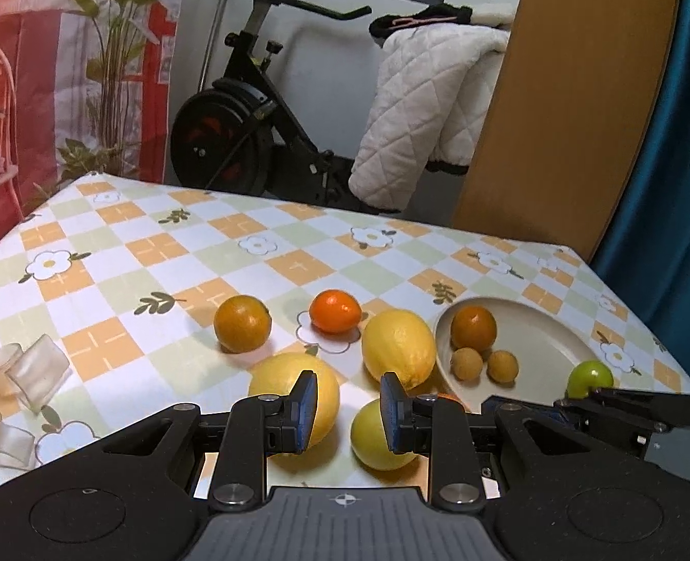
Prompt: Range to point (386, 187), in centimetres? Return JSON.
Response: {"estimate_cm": 91.0}

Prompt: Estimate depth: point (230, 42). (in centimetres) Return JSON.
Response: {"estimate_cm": 108.0}

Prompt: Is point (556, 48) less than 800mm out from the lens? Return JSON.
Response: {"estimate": true}

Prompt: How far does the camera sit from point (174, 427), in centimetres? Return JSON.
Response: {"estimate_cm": 8.4}

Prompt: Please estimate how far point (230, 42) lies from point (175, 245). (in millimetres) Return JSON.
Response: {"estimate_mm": 1045}

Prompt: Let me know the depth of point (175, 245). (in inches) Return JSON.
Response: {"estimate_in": 15.6}

